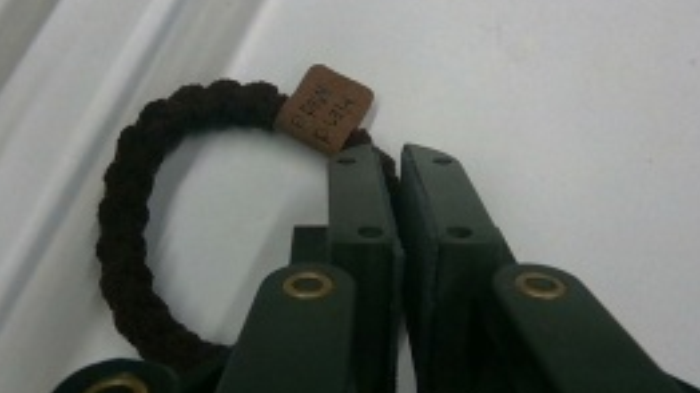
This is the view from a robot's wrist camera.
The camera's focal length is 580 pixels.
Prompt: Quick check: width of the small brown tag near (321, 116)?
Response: Approx. 0.6 in.

